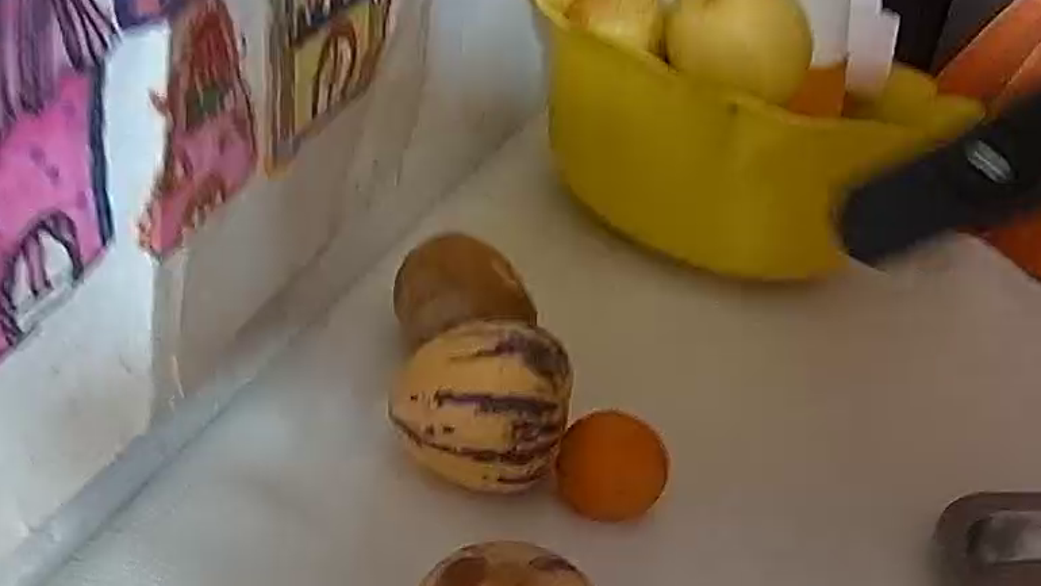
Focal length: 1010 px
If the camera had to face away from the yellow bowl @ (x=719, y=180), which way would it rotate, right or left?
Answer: left
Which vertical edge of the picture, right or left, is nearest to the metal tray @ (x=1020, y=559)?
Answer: right
